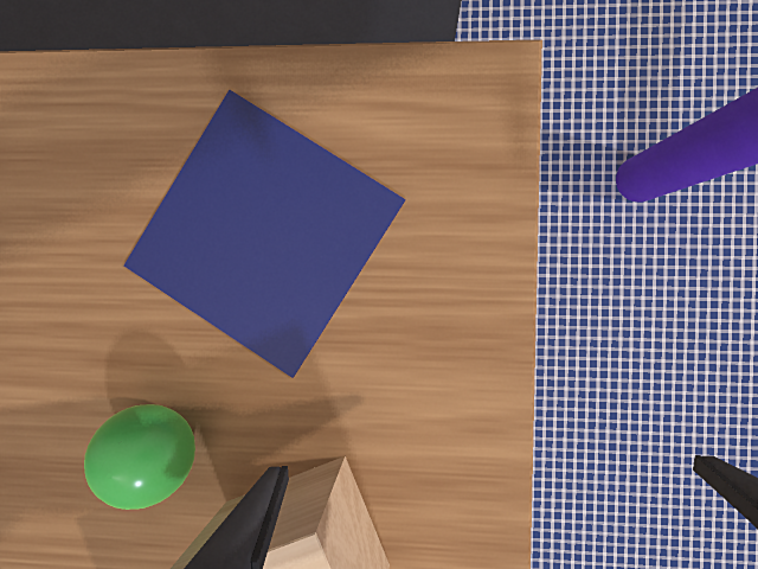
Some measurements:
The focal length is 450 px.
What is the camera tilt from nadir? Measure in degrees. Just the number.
4
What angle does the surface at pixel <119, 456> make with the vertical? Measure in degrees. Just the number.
68
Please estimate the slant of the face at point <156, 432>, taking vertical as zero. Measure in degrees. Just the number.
28
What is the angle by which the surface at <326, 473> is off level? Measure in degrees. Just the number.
90
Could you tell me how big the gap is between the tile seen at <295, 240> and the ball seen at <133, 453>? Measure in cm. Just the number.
4.0
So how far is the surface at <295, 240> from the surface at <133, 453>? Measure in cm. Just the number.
11.0
